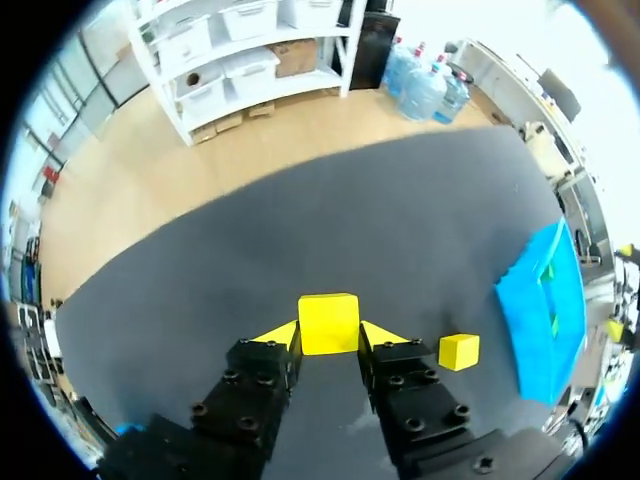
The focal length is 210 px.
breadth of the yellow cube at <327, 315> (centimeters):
3.2
